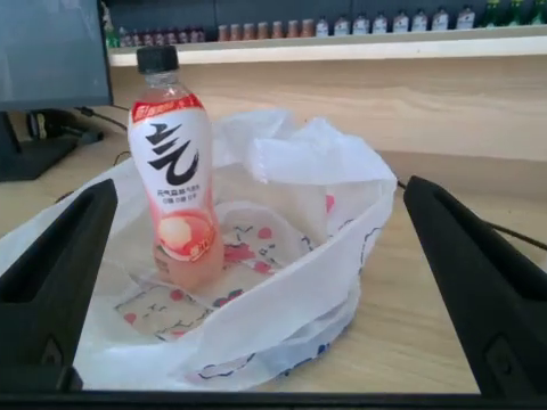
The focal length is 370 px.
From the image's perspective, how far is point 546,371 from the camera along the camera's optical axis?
71 millimetres

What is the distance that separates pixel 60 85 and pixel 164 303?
446 millimetres

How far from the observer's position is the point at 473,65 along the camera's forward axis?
50.9cm

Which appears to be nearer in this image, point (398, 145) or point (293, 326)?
point (293, 326)

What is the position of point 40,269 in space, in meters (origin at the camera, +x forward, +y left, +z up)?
(0.080, 0.054, -0.015)

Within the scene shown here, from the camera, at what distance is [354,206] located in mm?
326

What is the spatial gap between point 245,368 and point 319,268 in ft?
0.259

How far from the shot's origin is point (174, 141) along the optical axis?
0.850 ft

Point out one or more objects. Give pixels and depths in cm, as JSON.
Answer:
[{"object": "white shopping bag", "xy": [329, 195], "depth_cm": 34.2}, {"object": "black cap", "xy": [157, 60], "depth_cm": 24.9}]

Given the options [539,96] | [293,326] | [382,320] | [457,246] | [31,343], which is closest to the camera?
[31,343]

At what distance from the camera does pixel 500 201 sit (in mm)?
456

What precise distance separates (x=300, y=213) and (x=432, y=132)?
30.8 centimetres

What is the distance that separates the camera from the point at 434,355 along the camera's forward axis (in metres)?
0.271

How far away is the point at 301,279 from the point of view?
229 mm

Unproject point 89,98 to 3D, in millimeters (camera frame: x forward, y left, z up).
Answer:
(569, 295, 171)

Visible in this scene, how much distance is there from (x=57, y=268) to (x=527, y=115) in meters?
0.598

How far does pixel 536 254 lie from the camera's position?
0.370m

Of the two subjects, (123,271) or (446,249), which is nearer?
(446,249)
